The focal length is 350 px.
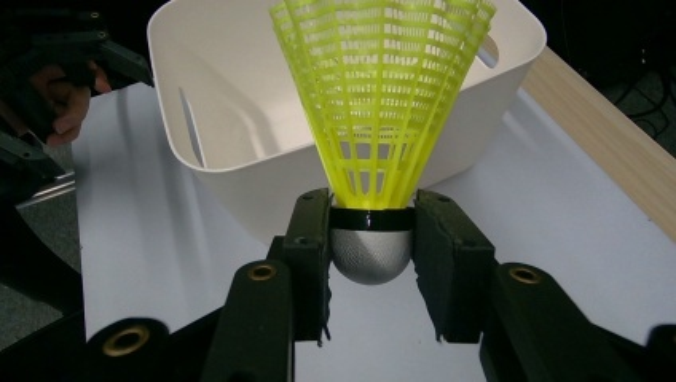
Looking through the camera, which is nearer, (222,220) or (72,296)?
(222,220)

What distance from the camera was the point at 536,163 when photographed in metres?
0.35

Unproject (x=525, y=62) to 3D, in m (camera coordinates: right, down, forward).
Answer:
(0.119, -0.081, 0.216)

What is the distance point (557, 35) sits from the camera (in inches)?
44.73

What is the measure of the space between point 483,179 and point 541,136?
86 millimetres

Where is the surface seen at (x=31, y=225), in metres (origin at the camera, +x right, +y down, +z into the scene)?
(-1.004, 0.109, 1.128)

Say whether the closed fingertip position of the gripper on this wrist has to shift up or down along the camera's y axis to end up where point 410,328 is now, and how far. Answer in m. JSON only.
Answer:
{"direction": "down", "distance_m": 0.104}

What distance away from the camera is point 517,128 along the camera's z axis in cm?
36.9

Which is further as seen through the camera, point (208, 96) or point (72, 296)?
point (72, 296)

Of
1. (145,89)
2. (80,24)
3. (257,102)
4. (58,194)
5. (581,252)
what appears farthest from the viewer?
(58,194)

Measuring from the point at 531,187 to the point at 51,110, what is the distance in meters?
0.45

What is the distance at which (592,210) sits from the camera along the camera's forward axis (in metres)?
0.32

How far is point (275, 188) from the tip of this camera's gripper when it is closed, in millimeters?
124

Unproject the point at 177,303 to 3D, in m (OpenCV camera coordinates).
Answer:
(-0.140, 0.098, 0.304)

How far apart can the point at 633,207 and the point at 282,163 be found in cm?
33.4

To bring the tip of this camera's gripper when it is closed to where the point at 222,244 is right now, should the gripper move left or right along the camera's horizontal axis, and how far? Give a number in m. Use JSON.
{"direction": "left", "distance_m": 0.117}

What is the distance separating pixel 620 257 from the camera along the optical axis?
0.30 metres

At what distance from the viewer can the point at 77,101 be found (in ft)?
1.01

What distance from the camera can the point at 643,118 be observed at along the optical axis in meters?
1.24

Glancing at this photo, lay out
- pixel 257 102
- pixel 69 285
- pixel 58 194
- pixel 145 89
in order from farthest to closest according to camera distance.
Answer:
pixel 58 194, pixel 69 285, pixel 145 89, pixel 257 102

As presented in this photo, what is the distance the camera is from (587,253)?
0.995 feet

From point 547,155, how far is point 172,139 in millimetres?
346

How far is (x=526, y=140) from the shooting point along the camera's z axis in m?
0.36

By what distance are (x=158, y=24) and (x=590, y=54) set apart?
1390mm

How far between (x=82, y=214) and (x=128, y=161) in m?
0.07

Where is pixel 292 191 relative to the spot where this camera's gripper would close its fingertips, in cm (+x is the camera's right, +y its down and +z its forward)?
(-3.9, -0.8, 12.5)

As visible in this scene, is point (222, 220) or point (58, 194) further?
point (58, 194)
